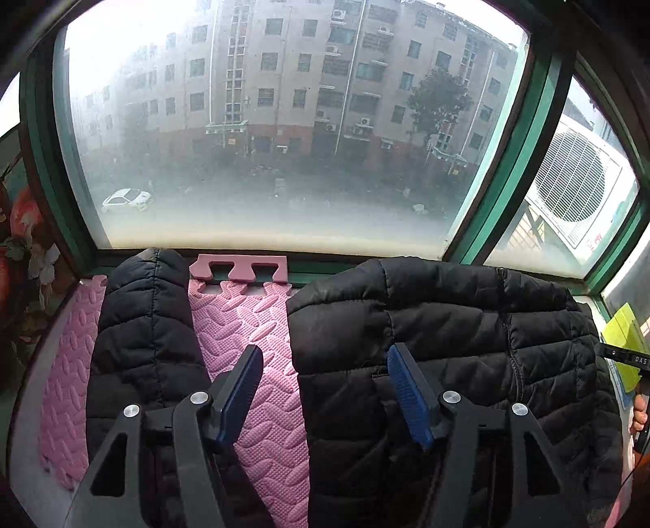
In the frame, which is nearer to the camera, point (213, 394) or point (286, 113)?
point (213, 394)

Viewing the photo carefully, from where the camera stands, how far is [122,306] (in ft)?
0.56

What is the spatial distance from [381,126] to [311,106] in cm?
7.1

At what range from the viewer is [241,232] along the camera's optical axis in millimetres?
298

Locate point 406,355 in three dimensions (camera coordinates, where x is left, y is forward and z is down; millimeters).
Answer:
(-34, 102, 34)

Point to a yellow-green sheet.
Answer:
[626,337]

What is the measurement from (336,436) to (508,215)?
0.963 feet

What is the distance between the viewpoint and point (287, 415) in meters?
0.18

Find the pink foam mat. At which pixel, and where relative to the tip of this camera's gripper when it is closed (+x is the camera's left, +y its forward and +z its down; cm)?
[252,325], offset (7.4, 11.0, 1.3)

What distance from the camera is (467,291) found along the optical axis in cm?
18.3

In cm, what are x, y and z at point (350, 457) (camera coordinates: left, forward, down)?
(-1.4, 12.2, 10.7)

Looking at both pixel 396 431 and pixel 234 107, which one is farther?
pixel 234 107

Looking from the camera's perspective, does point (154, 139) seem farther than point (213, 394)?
Yes

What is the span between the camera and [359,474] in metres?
0.12

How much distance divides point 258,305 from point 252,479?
0.17 metres

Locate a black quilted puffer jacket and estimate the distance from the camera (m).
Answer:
(447, 325), 0.167 m

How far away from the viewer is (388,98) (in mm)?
188

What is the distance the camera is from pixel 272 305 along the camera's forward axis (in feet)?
0.86

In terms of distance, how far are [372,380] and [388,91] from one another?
0.794ft

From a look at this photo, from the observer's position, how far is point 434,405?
0.224 ft
